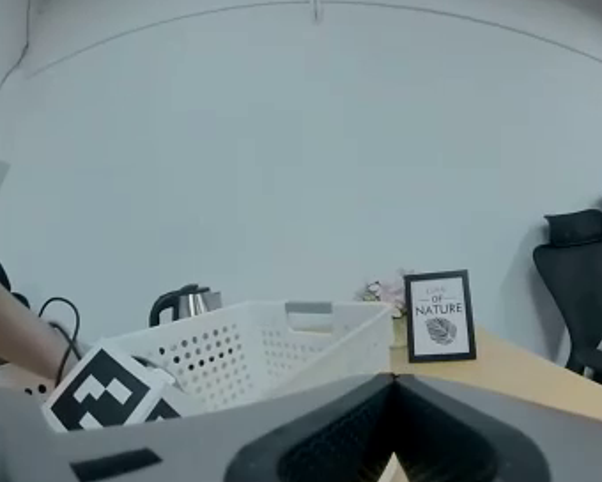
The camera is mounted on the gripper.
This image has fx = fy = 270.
Prompt: depth from camera for point (424, 250)
Reply in plain English.
Response: Roughly 94.0 cm.

Prompt: Tell me how far into the scene point (452, 139) sits, measured from the camera. Reply in plain English.
Response: The depth is 93.8 cm.

Prompt: Calculate the distance from point (452, 139) to point (416, 117). Reply in plain English.
Response: Close to 17.4 cm.

Prompt: What's the depth of point (342, 57) in this frame? Reply in plain English.
Response: Point (342, 57) sits about 98.2 cm away.

Prompt: So how far away from us is point (501, 128) in this picture? Reply in plain English.
Response: Roughly 91.5 cm.

